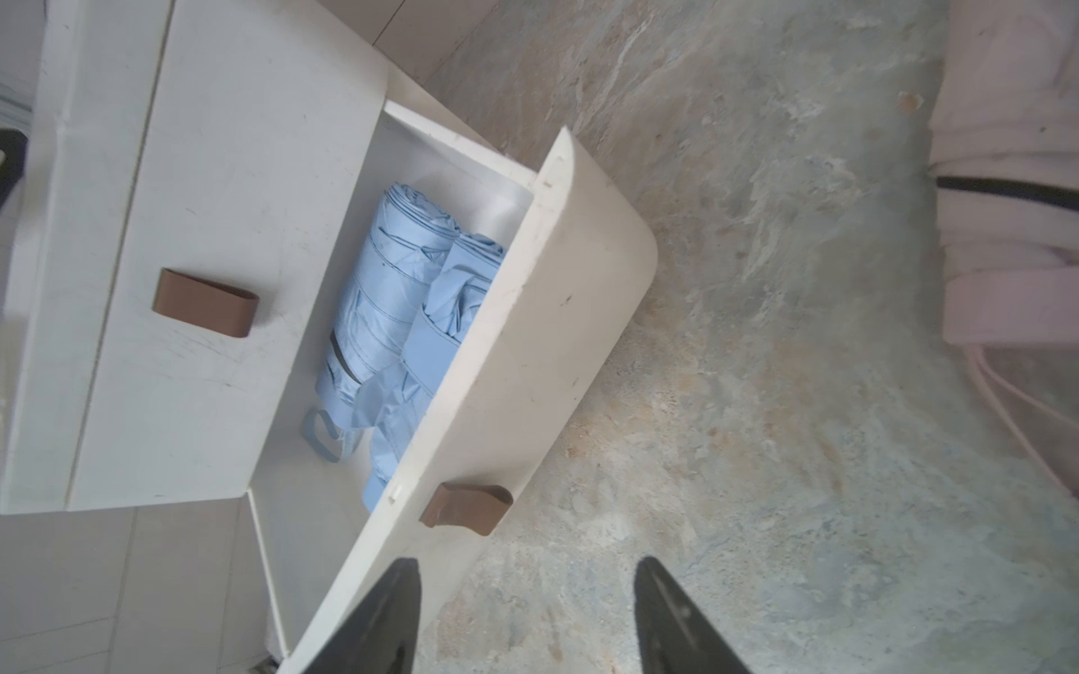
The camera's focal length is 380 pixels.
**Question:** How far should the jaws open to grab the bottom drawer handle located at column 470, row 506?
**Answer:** 1.9 cm

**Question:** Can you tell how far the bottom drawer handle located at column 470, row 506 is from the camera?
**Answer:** 16.3 cm

